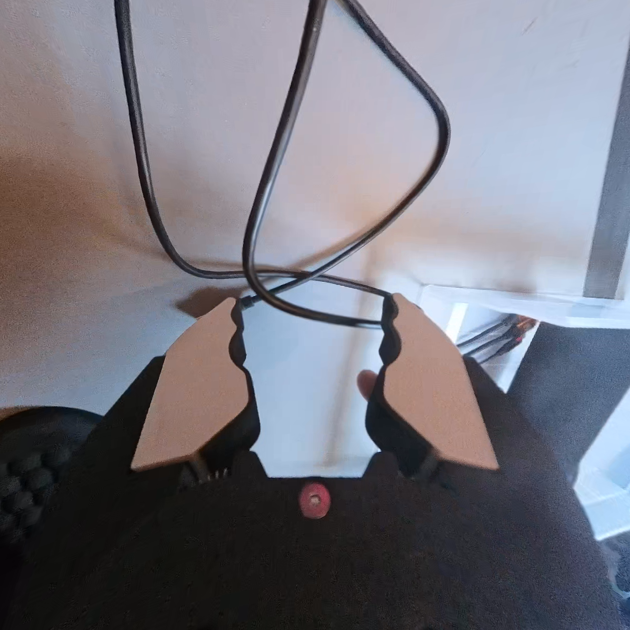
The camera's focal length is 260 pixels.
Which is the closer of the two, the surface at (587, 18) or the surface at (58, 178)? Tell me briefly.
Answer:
The surface at (58, 178), it seems.
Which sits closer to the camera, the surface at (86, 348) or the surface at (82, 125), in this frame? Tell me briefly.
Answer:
The surface at (82, 125), I think.
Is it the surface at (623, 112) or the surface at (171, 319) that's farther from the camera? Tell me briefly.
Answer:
Looks like the surface at (623, 112).
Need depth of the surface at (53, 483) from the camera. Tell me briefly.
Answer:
It's about 17.1cm away.
